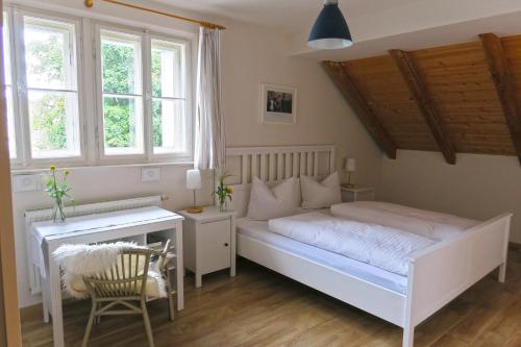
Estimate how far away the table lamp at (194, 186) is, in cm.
327.9
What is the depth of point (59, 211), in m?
2.602
